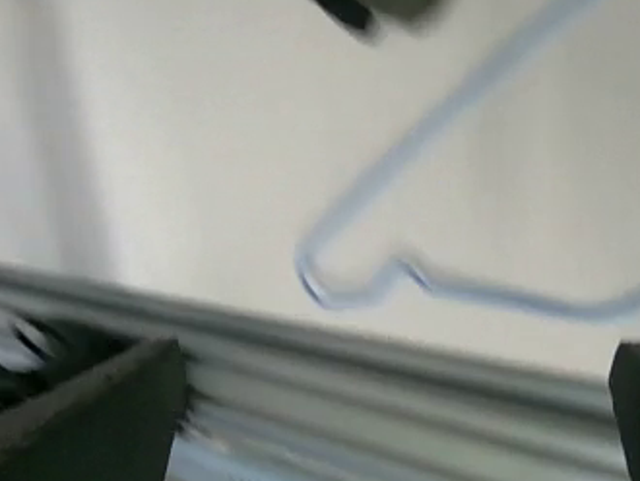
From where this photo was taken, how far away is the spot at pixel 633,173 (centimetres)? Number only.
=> 28.8
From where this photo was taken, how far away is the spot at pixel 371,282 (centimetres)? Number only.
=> 40.3
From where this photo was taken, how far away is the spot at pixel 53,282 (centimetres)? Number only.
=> 64.4
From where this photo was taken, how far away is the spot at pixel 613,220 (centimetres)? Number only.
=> 30.0
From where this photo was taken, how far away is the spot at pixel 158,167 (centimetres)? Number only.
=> 49.4
